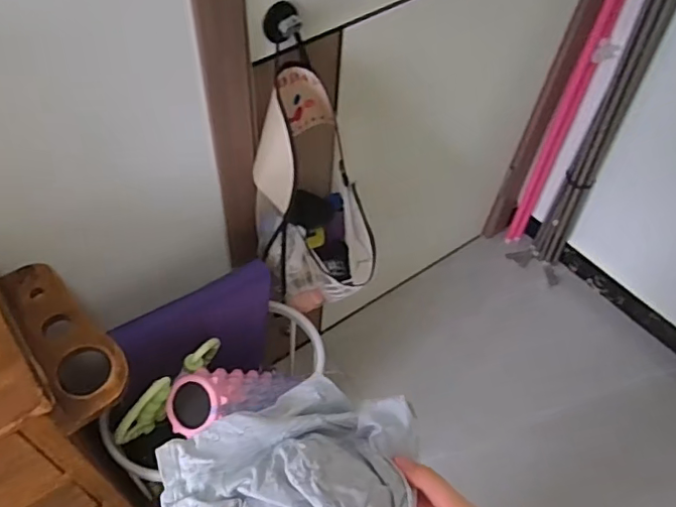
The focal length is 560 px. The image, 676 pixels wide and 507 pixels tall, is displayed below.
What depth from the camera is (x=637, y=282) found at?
1688 millimetres

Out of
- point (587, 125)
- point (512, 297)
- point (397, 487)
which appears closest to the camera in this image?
point (397, 487)

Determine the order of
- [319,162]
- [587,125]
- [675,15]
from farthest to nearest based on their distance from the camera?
[587,125] → [675,15] → [319,162]

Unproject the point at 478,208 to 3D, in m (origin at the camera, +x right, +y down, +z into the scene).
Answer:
(0.425, -0.130, 1.837)

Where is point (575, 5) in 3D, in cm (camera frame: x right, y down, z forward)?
(50.6, -52.7, 136.2)

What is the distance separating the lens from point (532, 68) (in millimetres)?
1508

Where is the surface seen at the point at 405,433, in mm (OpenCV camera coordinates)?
(45, 125, 381)

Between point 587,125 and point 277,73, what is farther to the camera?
point 587,125

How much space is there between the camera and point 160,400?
2.917 ft

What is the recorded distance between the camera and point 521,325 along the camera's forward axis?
1966 mm

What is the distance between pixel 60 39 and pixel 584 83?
1.228 metres

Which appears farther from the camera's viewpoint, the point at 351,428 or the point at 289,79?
the point at 289,79

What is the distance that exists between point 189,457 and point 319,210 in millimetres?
791

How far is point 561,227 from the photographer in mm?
1770

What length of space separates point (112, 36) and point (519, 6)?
1007 mm

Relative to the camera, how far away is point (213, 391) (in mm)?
875

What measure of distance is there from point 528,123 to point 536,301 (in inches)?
23.72

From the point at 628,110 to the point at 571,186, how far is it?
25.2cm

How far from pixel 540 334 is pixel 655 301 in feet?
1.215

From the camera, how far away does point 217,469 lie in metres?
0.369

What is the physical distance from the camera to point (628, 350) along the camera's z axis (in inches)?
69.63

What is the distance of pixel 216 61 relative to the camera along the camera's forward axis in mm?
768

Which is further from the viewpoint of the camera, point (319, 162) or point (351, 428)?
point (319, 162)
